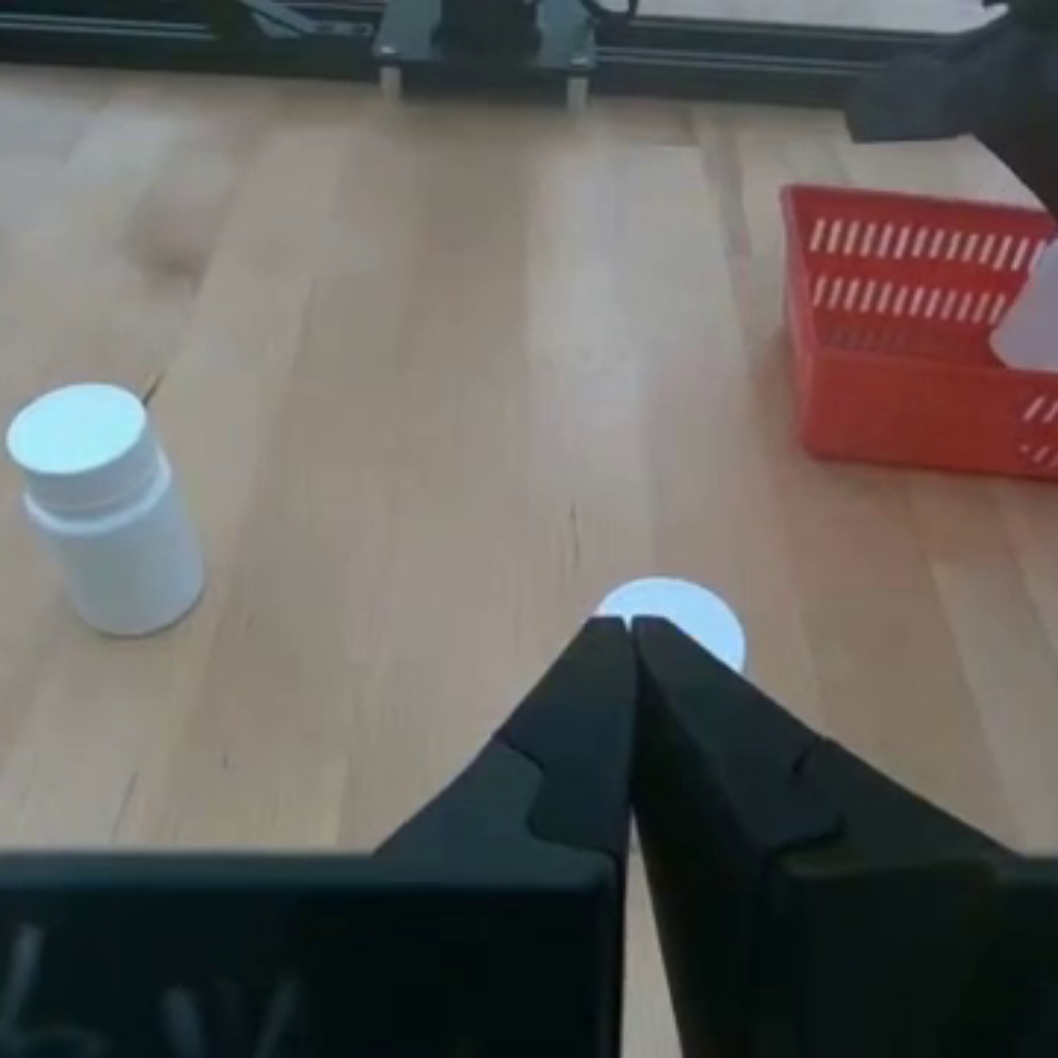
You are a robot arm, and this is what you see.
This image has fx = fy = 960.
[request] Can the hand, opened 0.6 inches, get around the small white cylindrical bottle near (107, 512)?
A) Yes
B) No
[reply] B
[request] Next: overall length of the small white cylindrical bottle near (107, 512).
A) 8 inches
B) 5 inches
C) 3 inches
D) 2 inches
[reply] C
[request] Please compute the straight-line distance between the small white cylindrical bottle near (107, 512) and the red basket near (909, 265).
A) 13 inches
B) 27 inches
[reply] A
